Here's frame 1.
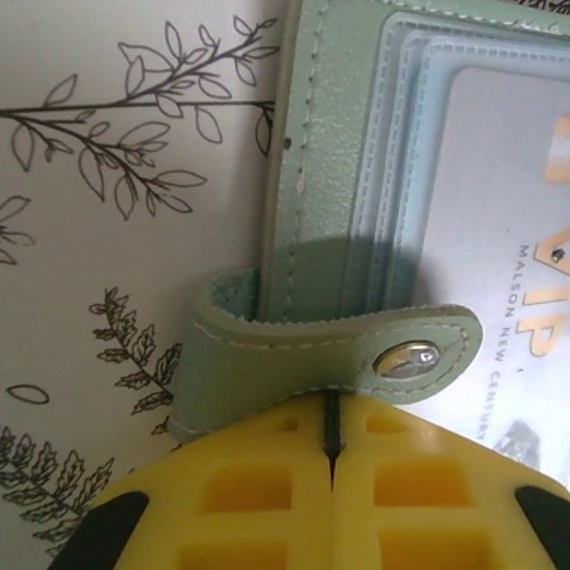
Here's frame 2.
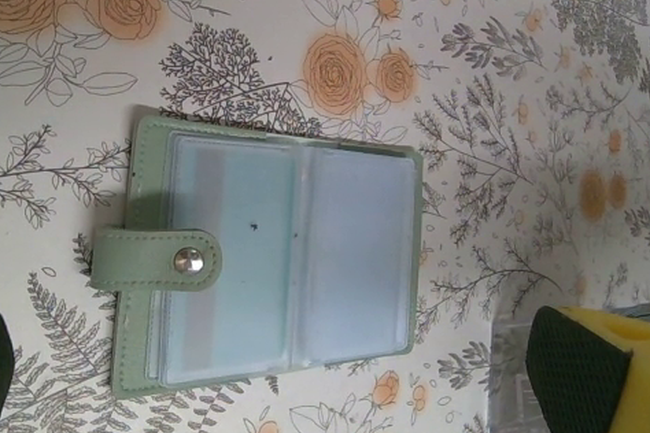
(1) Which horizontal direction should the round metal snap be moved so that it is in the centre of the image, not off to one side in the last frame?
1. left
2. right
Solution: 2
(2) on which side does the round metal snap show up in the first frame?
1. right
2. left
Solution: 1
